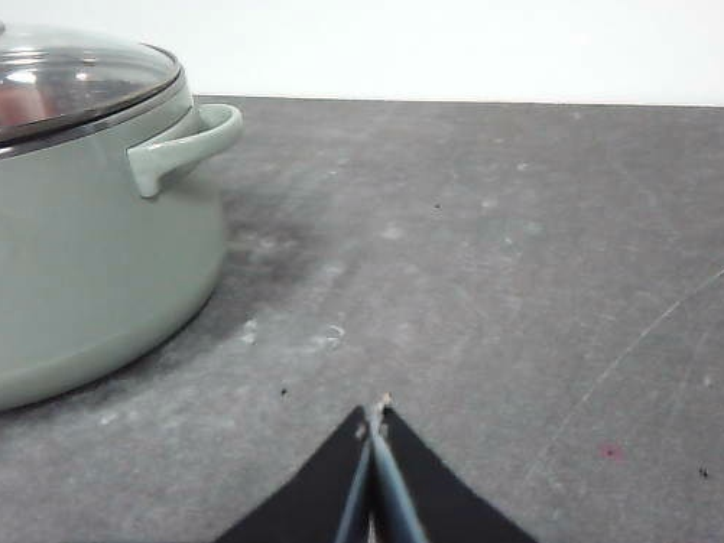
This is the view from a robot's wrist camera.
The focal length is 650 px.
Please determine how far apart pixel (249, 146) and pixel (580, 35) are. Answer in a sentence. -> The actual distance between pixel (249, 146) and pixel (580, 35) is close to 369mm.
closer one? pixel (179, 114) / pixel (249, 146)
Answer in a sentence. -> Between pixel (179, 114) and pixel (249, 146), the lens is nearest to pixel (179, 114).
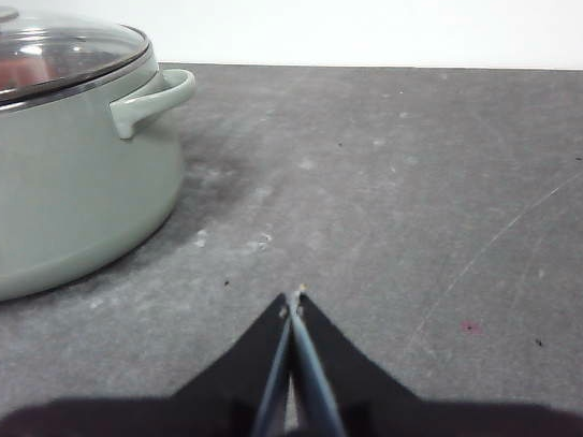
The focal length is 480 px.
Please determine how far apart pixel (380, 213) and pixel (50, 368) are. Answer in a sentence. -> The actual distance between pixel (380, 213) and pixel (50, 368) is close to 259mm.
closer one? pixel (205, 64) / pixel (380, 213)
Answer in a sentence. -> Between pixel (205, 64) and pixel (380, 213), the lens is nearest to pixel (380, 213).
